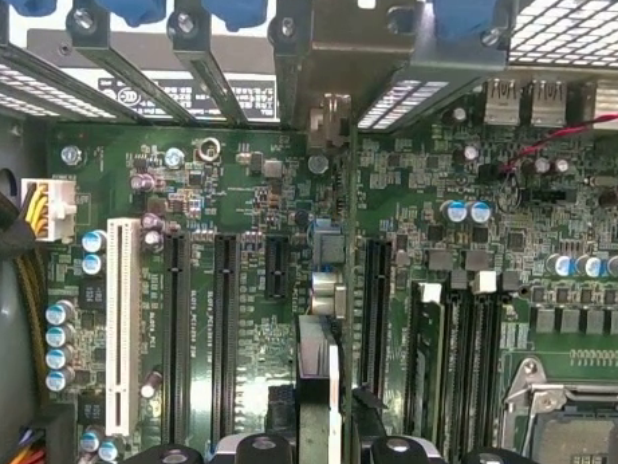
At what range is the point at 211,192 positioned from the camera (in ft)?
0.705

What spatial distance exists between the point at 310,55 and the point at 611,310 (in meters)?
0.185

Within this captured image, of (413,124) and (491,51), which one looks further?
(413,124)

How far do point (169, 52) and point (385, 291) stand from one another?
0.137 m

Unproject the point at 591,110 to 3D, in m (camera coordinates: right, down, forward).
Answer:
(0.103, -0.044, 0.194)

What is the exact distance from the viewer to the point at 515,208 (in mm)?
219

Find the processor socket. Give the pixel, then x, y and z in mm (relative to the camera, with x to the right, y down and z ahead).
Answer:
[593, 427], at (121, 83, 225)

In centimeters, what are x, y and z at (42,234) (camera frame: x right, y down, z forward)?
(-9.7, 0.1, 18.9)

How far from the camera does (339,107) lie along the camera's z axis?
0.161 metres

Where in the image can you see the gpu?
(318,381)

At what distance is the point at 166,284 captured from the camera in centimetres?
21.5

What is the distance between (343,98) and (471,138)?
8.5cm

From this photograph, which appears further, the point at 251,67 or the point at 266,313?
the point at 266,313

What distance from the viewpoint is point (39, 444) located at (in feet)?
0.639

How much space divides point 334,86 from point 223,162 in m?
0.089

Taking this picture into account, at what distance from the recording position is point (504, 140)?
21.5cm

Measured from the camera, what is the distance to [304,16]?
105mm

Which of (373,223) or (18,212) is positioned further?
(373,223)

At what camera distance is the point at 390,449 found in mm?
104
